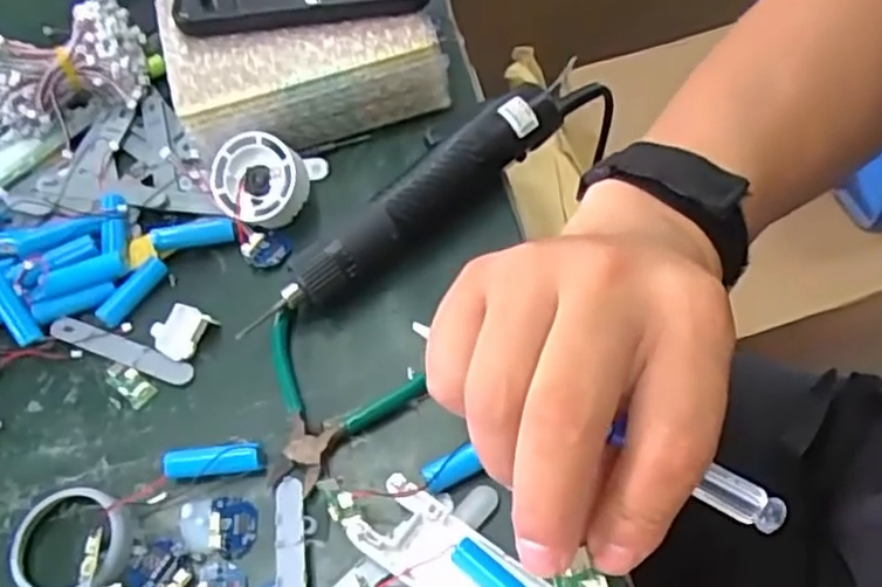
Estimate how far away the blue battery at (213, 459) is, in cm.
39.9
